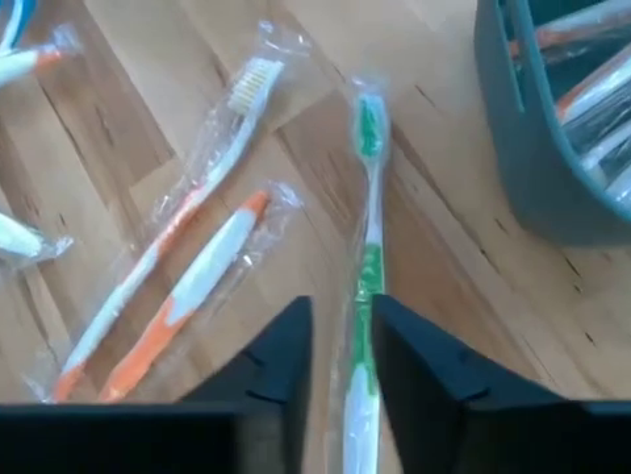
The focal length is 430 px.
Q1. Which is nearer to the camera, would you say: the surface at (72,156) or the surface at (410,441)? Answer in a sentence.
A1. Weighing the surface at (72,156) against the surface at (410,441) for camera distance, the nearer is the surface at (410,441).

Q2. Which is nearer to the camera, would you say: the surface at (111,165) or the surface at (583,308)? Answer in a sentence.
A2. Weighing the surface at (111,165) against the surface at (583,308) for camera distance, the nearer is the surface at (583,308).

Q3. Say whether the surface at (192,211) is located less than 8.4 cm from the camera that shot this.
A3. No.

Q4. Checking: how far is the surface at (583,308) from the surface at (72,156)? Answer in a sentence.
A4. From the surface at (583,308) to the surface at (72,156) it is 24.6 cm.

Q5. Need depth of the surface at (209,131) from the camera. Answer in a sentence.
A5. The distance from the camera to the surface at (209,131) is 20.8 cm.

